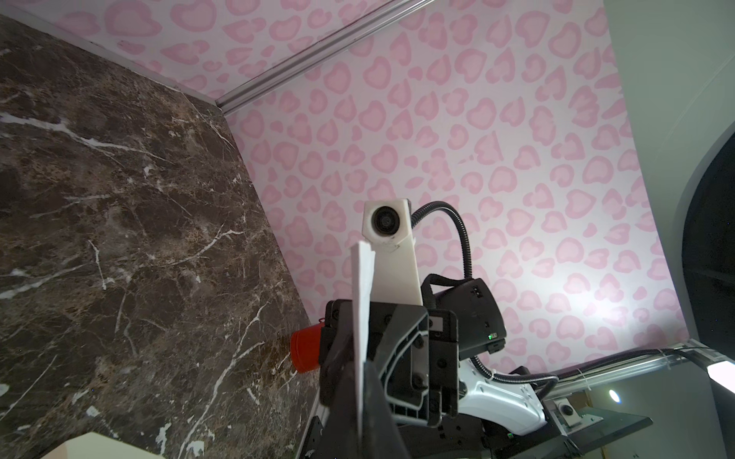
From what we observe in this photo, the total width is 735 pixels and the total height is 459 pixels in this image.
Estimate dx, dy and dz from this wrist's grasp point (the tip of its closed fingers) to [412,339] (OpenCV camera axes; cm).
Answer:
(3.6, 1.6, 7.2)

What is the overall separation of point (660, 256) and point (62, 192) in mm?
1188

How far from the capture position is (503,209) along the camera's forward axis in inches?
27.36

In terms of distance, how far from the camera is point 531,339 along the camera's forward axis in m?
0.74

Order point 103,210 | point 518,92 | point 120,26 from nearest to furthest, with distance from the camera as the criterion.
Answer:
point 103,210
point 120,26
point 518,92

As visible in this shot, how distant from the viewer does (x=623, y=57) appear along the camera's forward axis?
0.60 metres

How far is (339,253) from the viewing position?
2.494 ft

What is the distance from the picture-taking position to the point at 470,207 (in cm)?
70.2

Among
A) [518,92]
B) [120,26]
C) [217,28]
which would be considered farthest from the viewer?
[518,92]

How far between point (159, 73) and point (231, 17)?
187mm

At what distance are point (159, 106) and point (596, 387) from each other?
121.3 centimetres

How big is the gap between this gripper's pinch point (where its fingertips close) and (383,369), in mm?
37

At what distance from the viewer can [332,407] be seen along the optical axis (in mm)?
71

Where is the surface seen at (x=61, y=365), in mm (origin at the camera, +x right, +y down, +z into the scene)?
(-272, 117, 235)

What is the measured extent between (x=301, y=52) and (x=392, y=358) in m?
0.71

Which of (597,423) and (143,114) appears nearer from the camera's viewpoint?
(143,114)

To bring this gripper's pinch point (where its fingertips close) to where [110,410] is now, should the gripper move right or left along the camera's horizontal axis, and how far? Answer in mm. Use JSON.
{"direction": "left", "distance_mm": 247}

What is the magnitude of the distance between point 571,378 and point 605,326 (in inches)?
6.53

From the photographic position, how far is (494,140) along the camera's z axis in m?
0.67

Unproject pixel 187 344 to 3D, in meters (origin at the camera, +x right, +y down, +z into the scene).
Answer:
(-0.237, 0.151, 0.358)

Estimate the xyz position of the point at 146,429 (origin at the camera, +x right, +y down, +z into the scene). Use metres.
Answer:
(-0.230, 0.205, 0.280)

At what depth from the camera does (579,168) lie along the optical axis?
2.165 ft

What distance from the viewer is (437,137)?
2.226 ft

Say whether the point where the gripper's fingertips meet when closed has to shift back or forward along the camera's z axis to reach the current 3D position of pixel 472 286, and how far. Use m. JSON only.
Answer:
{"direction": "forward", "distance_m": 0.170}

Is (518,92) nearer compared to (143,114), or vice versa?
(143,114)

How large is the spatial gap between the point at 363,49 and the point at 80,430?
783mm

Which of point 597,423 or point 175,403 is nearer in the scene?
point 175,403
